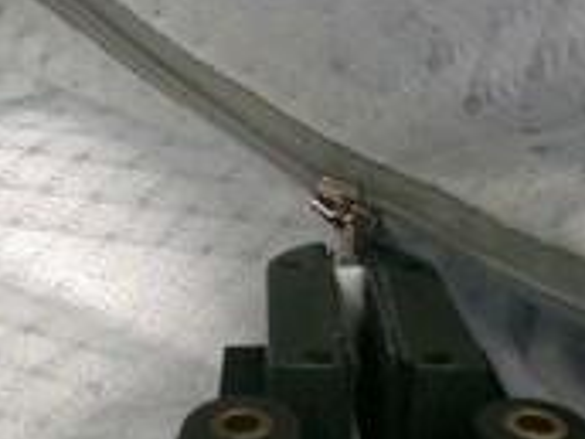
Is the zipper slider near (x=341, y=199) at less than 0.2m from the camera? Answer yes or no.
Yes

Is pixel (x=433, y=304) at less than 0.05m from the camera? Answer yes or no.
No

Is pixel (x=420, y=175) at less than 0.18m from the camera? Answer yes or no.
Yes

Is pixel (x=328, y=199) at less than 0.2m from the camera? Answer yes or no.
Yes

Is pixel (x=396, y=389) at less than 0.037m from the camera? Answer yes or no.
No

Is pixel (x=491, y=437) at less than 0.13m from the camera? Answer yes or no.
Yes

